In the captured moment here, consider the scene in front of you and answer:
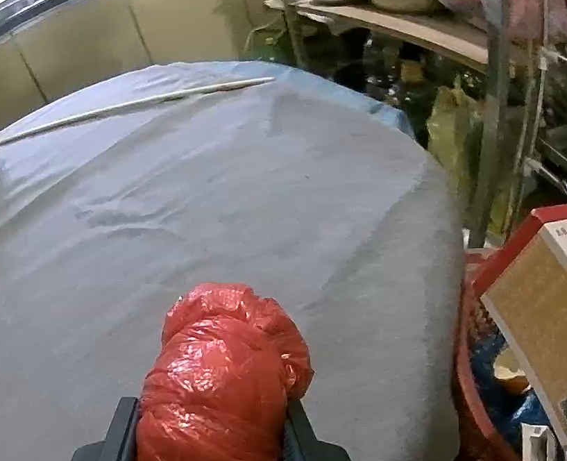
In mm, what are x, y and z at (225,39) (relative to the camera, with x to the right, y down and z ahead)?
(-194, -759, 1556)

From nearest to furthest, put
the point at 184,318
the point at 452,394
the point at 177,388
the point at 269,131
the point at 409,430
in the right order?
the point at 177,388 < the point at 184,318 < the point at 409,430 < the point at 452,394 < the point at 269,131

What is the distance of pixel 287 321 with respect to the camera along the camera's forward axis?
0.427 feet

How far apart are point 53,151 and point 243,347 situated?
54.5 cm

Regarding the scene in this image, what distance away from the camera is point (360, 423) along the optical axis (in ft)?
0.679

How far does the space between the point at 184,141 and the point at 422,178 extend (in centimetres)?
26.1

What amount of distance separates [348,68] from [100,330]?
1037 mm

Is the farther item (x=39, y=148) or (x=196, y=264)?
(x=39, y=148)

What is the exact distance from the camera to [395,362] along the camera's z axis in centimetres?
23.0

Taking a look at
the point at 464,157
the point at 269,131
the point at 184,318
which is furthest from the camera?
the point at 464,157

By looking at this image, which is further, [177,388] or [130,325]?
[130,325]

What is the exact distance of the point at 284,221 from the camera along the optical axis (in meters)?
0.332

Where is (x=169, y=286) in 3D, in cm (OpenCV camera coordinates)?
(-8.3, 4.0, 30.1)

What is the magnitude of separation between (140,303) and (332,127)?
0.244 meters

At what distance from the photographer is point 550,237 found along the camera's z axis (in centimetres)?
13.5

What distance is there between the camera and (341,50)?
4.214 ft

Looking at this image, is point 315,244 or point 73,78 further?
point 73,78

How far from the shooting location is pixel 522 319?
0.489ft

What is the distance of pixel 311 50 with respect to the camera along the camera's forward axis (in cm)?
138.9

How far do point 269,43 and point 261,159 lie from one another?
131.7 cm

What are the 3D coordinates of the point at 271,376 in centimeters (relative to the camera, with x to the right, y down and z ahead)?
(-0.3, 3.7, 10.6)

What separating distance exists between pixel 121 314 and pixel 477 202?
63.7cm

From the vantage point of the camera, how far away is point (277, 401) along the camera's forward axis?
104 mm
